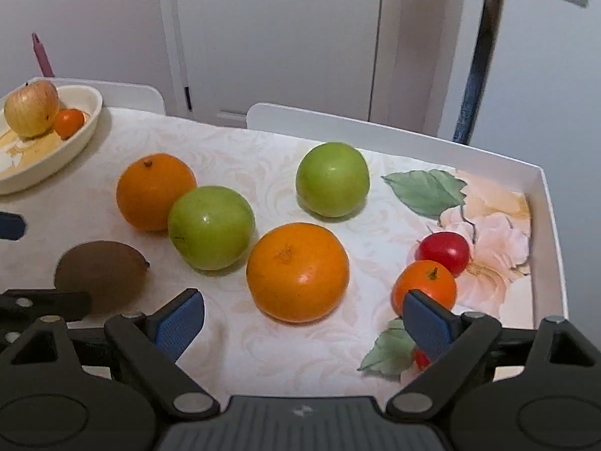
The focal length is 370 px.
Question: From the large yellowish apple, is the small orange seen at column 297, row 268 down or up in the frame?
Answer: down

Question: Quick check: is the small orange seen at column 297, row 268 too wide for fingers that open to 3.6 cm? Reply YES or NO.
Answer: YES.

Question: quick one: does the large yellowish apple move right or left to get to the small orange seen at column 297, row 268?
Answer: right

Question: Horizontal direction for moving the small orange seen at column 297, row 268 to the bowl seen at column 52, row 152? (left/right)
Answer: left

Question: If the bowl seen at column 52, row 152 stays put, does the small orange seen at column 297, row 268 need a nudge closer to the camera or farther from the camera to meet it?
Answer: farther

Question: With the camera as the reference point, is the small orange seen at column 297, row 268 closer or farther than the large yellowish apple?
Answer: closer

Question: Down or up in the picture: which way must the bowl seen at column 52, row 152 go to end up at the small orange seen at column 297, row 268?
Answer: down

